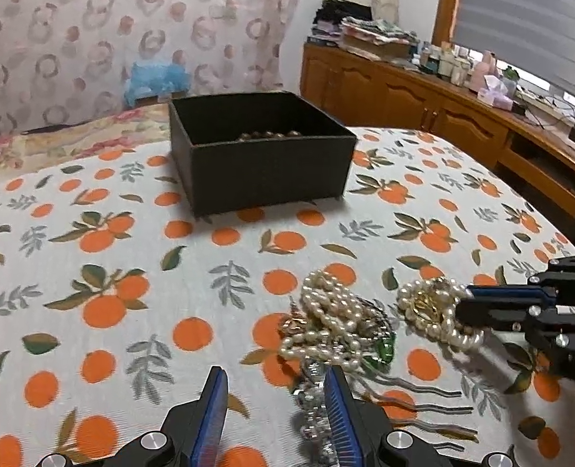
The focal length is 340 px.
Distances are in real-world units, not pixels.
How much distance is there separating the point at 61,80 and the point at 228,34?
1020 mm

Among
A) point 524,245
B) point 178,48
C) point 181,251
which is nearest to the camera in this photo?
point 181,251

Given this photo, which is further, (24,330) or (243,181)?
(243,181)

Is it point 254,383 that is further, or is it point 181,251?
point 181,251

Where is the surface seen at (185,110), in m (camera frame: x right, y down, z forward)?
(-0.095, -0.121, 0.304)

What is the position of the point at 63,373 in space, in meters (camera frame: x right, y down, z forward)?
(-0.113, 0.066, 0.133)

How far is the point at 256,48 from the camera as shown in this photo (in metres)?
1.95

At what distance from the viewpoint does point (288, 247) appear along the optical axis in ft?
0.75

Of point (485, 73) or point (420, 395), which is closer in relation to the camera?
point (420, 395)

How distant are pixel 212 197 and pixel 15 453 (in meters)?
0.20

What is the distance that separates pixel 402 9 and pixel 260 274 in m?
2.30

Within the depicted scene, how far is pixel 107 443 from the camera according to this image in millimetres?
111

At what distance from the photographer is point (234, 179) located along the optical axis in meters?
0.24

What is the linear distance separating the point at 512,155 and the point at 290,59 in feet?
5.22

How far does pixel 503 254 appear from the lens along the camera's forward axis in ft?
0.86

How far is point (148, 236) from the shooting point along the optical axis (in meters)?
0.22

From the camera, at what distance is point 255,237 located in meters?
0.23

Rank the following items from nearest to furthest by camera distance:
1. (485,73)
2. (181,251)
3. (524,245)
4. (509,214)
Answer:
(181,251), (524,245), (509,214), (485,73)

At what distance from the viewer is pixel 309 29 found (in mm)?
2067

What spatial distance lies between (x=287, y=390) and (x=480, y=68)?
1737 mm

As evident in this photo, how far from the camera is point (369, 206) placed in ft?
0.93

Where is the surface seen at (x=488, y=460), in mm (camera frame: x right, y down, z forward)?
(49, 51, 57)

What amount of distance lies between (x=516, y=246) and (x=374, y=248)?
0.17 m
